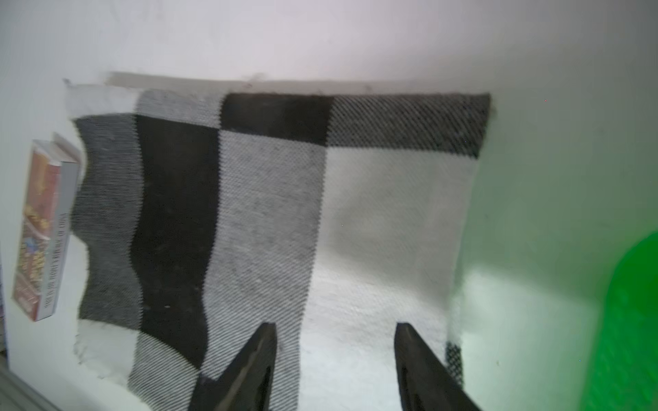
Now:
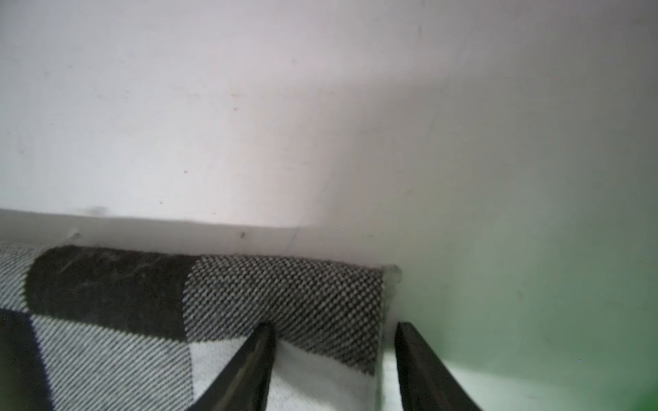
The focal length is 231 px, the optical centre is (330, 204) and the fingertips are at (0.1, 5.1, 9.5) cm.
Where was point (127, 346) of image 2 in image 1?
[283, 152]
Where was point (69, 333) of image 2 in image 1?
[244, 144]
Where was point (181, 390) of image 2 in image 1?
[314, 187]
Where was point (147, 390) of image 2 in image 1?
[291, 187]
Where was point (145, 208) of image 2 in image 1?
[295, 71]
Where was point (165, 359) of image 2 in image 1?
[308, 162]
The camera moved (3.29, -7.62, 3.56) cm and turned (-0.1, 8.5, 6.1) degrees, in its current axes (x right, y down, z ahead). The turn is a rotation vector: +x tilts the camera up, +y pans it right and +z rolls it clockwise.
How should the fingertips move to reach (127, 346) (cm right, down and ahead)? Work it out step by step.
Match in image 1: (283, 152)
Lens distortion: small
Without the rotation = (283, 152) rotated by (0.1, -8.5, -6.1) degrees = (240, 157)
Disparity in y = 157 - 346 = -189 px
Pixels from centre = 157 - 204 = -47 px
Depth = (focal length * move down - pixels from centre * move ahead) / disparity = (231 * (-7.62) - (-47) * 3.56) / (-189) = (-1760.22 - (-167.32)) / (-189) = -1592.9 / (-189) = 8.4 cm
Right of the camera: about -7.4 cm
Down from the camera: about 4.8 cm
Offset = (right, down, depth) - fingertips = (-7.4, 4.8, 8.4) - (0.1, 5.1, 9.5) = (-7.5, -0.3, -1.1) cm
Would the fingertips close on that exact spot? no
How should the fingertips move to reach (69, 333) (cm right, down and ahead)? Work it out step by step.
Match in image 1: (244, 144)
Lens distortion: small
Without the rotation = (244, 144) rotated by (0.1, -8.5, -6.1) degrees = (196, 151)
Disparity in y = 151 - 333 = -182 px
Pixels from centre = 151 - 204 = -53 px
Depth = (focal length * move down - pixels from centre * move ahead) / disparity = (231 * (-7.62) - (-53) * 3.56) / (-182) = (-1760.22 - (-188.68)) / (-182) = -1571.54 / (-182) = 8.6 cm
Right of the camera: about -9.8 cm
Down from the camera: about 4.5 cm
Offset = (right, down, depth) - fingertips = (-9.8, 4.5, 8.6) - (0.1, 5.1, 9.5) = (-9.9, -0.6, -0.9) cm
Would the fingertips close on that exact spot? no
